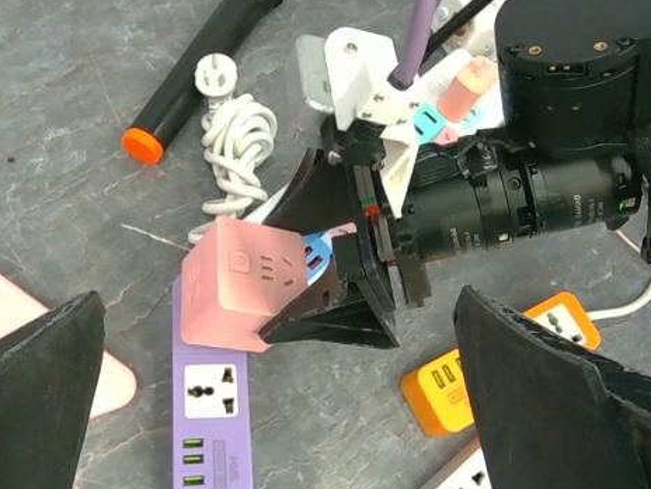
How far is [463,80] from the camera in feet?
1.651

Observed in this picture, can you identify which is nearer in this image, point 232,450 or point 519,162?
point 519,162

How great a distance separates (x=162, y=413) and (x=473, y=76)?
0.358 m

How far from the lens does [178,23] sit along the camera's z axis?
0.541m

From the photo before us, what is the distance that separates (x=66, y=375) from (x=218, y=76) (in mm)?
384

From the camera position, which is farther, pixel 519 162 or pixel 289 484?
pixel 289 484

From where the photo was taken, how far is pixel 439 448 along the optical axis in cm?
44.7

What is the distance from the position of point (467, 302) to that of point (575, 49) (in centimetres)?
12.8

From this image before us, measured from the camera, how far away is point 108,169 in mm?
466

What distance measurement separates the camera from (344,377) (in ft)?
1.475

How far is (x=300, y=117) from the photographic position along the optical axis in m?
0.235

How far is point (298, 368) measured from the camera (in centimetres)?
44.3

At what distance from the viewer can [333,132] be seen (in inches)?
9.10

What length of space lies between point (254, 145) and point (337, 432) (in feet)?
0.719

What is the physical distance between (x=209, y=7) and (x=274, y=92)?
10.8 cm

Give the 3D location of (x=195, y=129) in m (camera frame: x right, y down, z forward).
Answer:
(-0.109, -0.096, 0.500)

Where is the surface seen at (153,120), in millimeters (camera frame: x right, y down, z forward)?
(-133, -95, 457)

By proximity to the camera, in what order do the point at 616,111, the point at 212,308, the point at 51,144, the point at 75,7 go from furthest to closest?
the point at 75,7, the point at 51,144, the point at 212,308, the point at 616,111

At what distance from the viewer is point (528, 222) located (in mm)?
293

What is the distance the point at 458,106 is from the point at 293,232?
224 millimetres

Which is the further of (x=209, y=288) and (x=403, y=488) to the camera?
(x=403, y=488)

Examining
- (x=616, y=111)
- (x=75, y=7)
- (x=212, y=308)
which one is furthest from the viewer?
(x=75, y=7)

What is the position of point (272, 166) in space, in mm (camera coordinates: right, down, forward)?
(-45, -65, 506)
